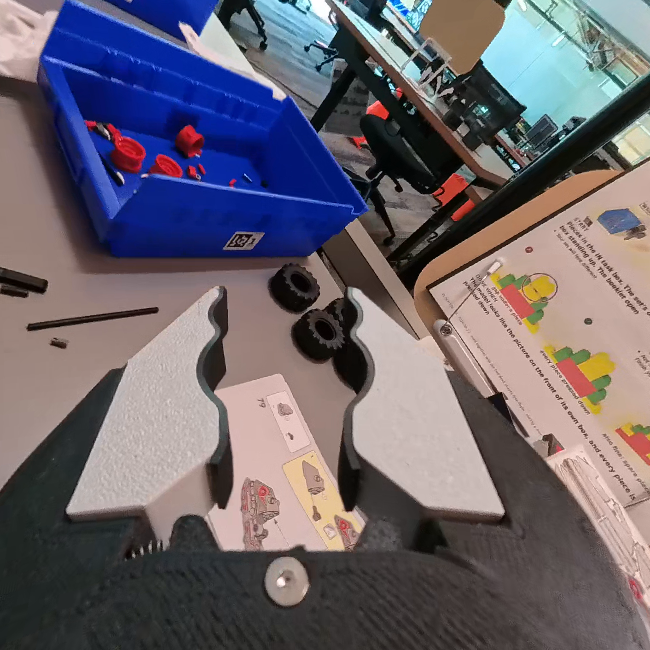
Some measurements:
Distance of the open instruction booklet page at (274, 455) from camera < 130 millimetres? (Y/N) -> N
The thin black axle at (92, 319) or the spot at (187, 533): which one is farther away from the camera? -> The thin black axle at (92, 319)
Please estimate how far the open instruction booklet page at (274, 455) lies from the white illustrated poster board at (609, 335). -> 325 millimetres
How far does the spot at (6, 536) lie from the point of view of this shot? -> 53 millimetres
